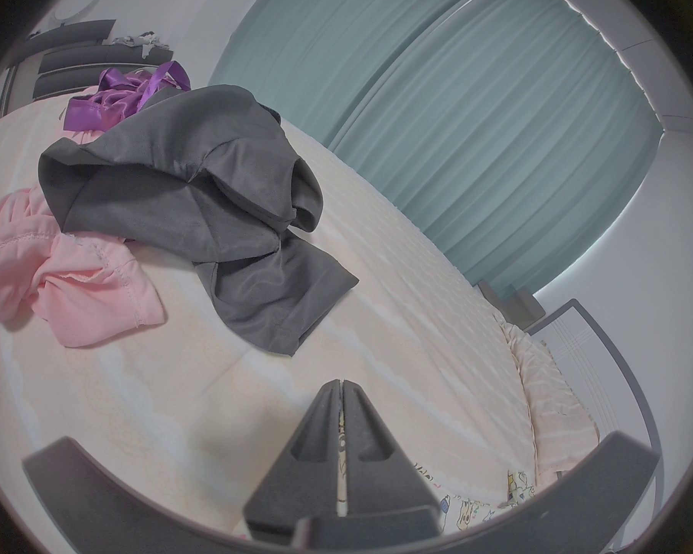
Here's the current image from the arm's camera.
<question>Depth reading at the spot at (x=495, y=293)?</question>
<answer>126.6 centimetres</answer>
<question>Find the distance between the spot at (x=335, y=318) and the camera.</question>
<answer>20.3 centimetres</answer>
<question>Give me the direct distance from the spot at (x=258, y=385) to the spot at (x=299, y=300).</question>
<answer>6.8 centimetres</answer>
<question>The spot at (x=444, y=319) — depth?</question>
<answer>38.6 centimetres</answer>
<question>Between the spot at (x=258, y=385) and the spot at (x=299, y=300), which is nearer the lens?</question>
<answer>the spot at (x=258, y=385)</answer>
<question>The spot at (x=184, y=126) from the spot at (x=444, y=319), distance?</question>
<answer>49.0 centimetres</answer>
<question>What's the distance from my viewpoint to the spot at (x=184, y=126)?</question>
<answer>11.3 centimetres</answer>
